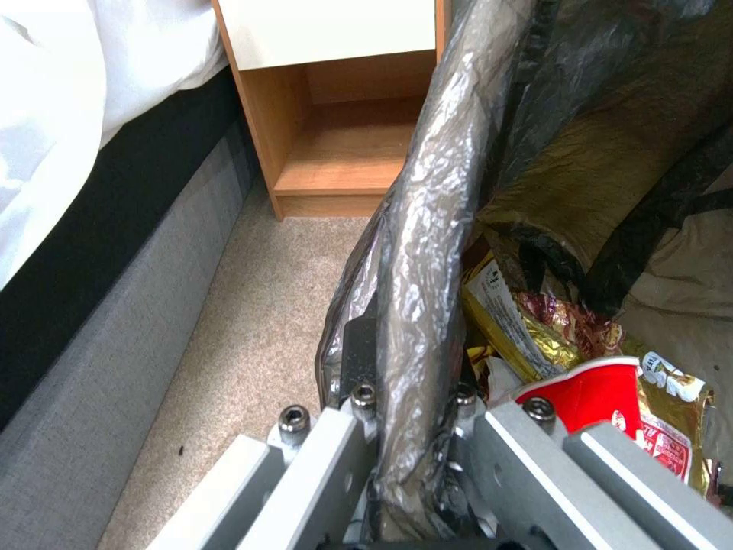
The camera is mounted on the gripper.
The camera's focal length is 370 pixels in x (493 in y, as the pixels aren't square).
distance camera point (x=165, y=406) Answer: About 72.0 centimeters
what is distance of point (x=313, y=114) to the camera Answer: About 106.5 centimeters
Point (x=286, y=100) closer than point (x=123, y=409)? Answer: No
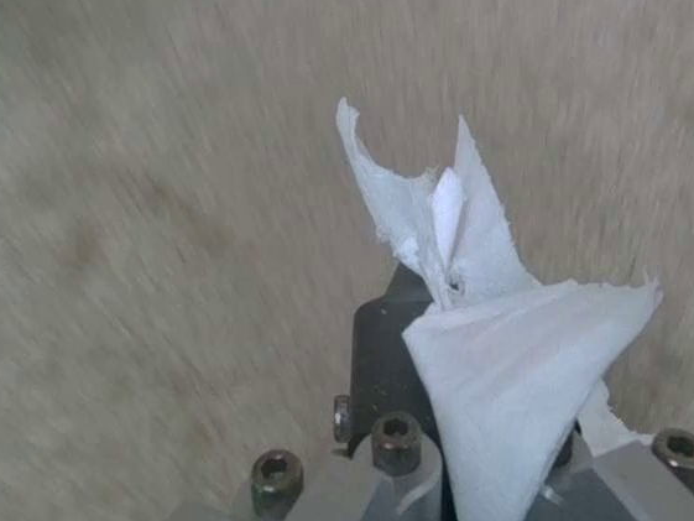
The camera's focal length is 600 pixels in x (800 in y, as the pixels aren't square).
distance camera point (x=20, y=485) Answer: About 22.7 centimeters
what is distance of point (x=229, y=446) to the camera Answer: About 22.4 centimeters
